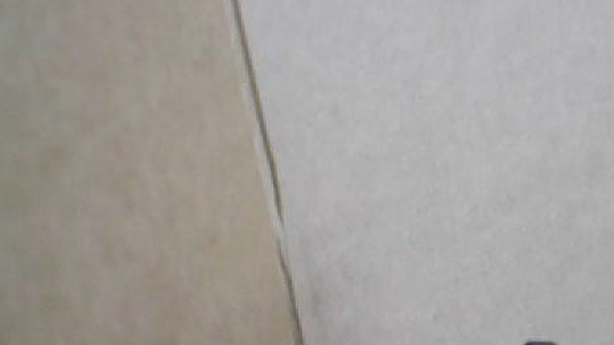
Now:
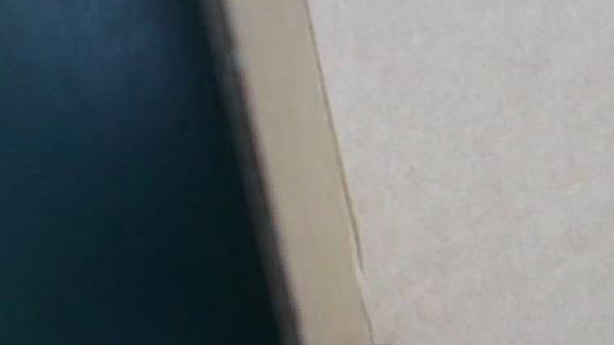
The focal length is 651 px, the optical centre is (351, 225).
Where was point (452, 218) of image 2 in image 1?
[344, 136]
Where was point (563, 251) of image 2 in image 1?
[455, 213]
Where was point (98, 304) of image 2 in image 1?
out of view
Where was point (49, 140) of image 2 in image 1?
out of view
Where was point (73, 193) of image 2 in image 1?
out of view
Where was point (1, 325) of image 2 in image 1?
out of view
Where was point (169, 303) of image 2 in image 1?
out of view
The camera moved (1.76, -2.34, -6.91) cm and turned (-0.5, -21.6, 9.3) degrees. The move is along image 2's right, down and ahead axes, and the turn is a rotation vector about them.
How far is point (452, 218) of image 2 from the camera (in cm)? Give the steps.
Same point in image 1: (344, 136)
Lens distortion: small
Without the rotation = (344, 136) rotated by (0.5, 21.6, -9.3) degrees = (583, 106)
Disparity in x = 583 − 452 = 131 px
Pixels from centre = 583 − 351 = 232 px
Depth = (focal length × move right − pixels from centre × move ahead) ÷ disparity = (651 × 1.76 − 232 × (-6.91)) ÷ 131 = (1145.76 − (-1603.12)) ÷ 131 = 2748.88 ÷ 131 = 21.0 cm
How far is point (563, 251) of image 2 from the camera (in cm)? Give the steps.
Same point in image 1: (455, 213)
Lens distortion: small
Without the rotation = (455, 213) rotated by (0.5, 21.6, -9.3) degrees = (731, 164)
Disparity in x = 731 − 563 = 168 px
Pixels from centre = 731 − 351 = 380 px
Depth = (focal length × move right − pixels from centre × move ahead) ÷ disparity = (651 × 1.76 − 380 × (-6.91)) ÷ 168 = (1145.76 − (-2625.8)) ÷ 168 = 3771.56 ÷ 168 = 22.4 cm
